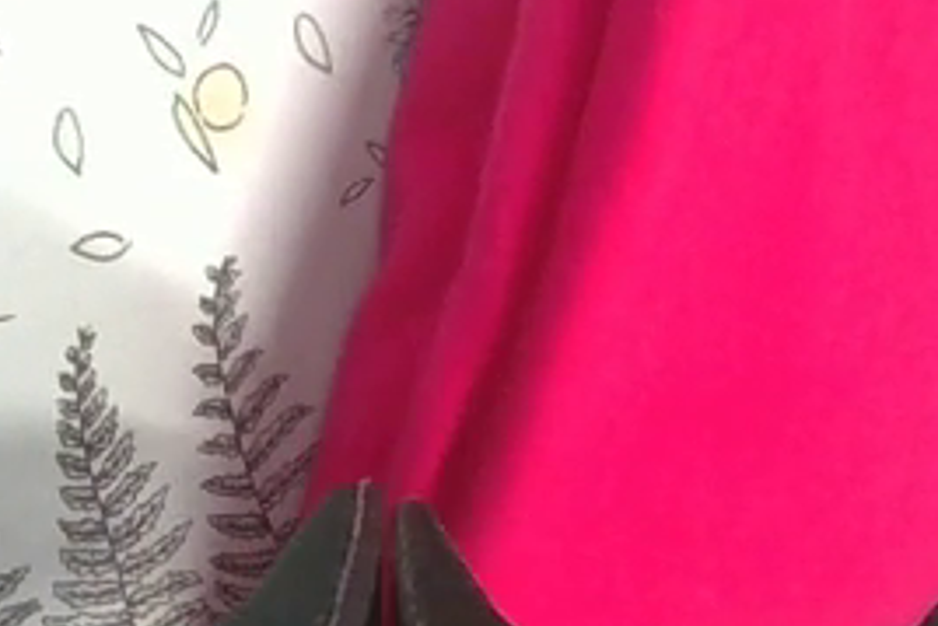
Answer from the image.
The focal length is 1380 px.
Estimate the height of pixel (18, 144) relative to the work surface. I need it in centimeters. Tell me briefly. It's 0.0cm up.
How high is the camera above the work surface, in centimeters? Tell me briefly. It's 12.3cm up.
